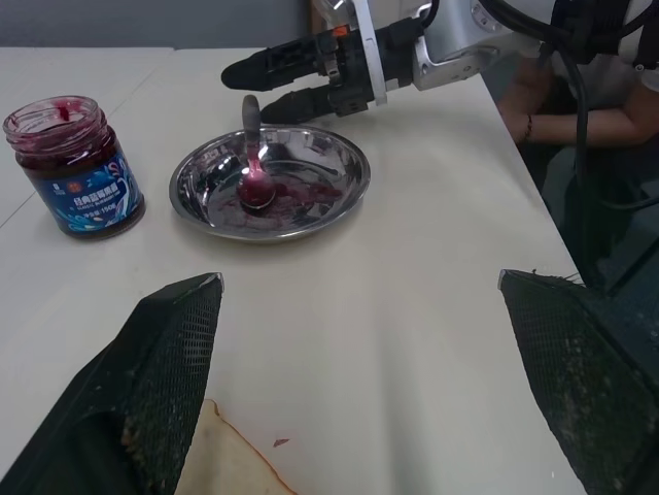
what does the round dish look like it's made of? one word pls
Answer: Metal
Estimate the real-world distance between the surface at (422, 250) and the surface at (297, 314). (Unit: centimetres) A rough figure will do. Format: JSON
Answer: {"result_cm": 9}
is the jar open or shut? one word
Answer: Open
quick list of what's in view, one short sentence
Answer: A jar of dark red jam with a blue label, a shiny round dish with a spoon in it, another robot arm with a black gripper, and part of a person's arm by the table.
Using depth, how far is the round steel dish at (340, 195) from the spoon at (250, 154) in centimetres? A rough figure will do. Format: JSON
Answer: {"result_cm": 7}
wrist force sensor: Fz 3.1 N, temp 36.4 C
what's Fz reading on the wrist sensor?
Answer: 3.1 N
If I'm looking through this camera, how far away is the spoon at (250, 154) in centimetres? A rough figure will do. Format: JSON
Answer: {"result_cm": 30}
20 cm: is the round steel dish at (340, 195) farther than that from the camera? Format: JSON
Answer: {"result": true}
